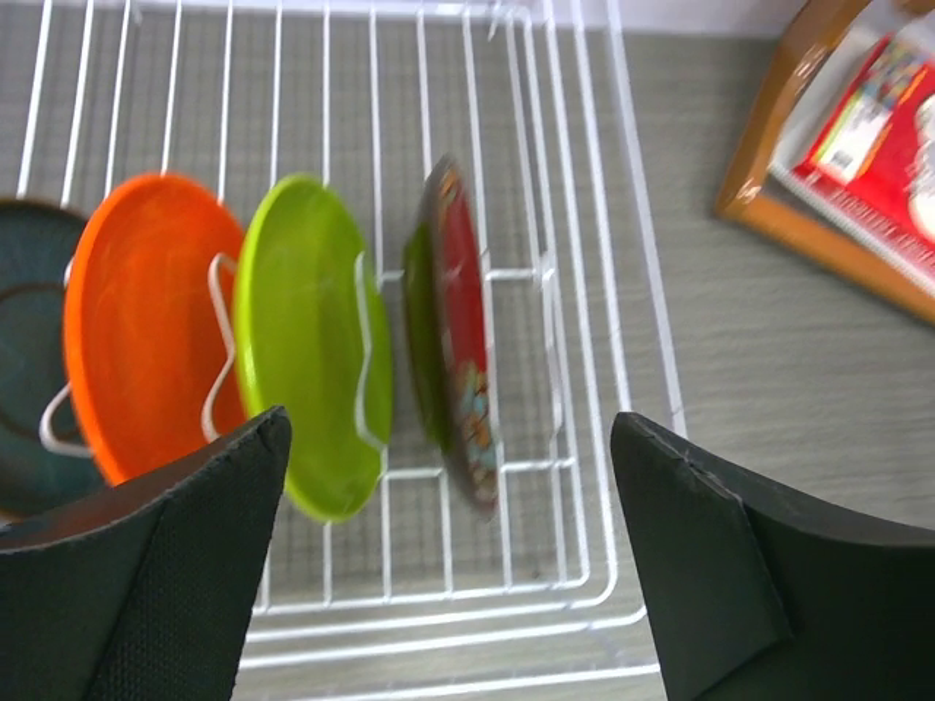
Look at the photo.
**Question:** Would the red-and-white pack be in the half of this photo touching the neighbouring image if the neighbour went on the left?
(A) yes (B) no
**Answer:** B

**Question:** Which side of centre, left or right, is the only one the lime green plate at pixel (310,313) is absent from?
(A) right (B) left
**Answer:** A

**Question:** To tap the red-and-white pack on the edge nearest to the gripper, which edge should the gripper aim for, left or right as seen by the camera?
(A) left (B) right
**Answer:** A

